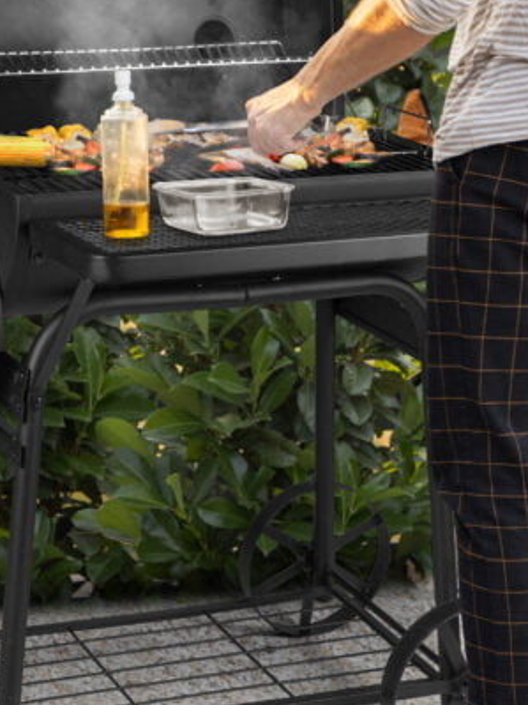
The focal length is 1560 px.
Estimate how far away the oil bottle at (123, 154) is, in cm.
213.7
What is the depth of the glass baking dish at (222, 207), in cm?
216.6
